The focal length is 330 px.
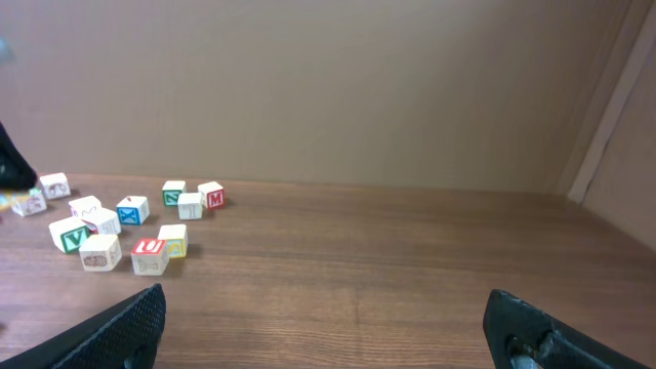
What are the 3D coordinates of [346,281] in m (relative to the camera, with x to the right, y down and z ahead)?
(0.027, 0.116, 0.395)

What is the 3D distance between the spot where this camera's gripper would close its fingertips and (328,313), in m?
0.272

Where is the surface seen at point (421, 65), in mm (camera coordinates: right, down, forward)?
(167, -204, 569)

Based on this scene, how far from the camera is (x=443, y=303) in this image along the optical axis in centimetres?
37.3

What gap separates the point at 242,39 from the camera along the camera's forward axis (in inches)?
21.20

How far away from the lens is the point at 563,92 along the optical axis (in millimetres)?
603

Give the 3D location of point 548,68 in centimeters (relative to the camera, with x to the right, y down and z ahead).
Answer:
(39.8, -20.5, 58.3)

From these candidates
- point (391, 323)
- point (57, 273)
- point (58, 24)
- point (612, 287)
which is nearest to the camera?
point (391, 323)

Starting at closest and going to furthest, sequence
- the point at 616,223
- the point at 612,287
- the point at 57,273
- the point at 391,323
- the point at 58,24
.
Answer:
the point at 391,323
the point at 57,273
the point at 612,287
the point at 58,24
the point at 616,223

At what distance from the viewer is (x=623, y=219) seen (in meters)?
0.581

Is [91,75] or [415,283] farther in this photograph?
[91,75]

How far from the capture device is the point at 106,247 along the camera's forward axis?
371 mm

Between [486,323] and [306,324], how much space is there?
266 mm

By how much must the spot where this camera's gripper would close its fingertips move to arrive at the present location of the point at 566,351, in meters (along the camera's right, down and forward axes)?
(0.047, -0.002, -0.030)

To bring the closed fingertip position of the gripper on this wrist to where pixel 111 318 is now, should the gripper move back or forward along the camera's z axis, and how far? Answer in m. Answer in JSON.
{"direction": "back", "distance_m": 0.022}

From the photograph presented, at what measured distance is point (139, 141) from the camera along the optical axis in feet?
1.960

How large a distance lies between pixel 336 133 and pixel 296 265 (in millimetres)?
283

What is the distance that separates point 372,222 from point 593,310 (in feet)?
0.957

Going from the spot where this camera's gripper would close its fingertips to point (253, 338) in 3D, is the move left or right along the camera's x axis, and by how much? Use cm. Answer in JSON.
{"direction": "left", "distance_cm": 6.7}

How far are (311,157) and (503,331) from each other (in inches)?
21.81

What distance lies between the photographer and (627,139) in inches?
22.92

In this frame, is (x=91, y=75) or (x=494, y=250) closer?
(x=494, y=250)

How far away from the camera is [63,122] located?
57.5cm

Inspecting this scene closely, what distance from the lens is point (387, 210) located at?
1.869 ft

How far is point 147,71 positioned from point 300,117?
0.266 m

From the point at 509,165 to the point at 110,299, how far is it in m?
0.688

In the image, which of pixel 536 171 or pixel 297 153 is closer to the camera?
pixel 297 153
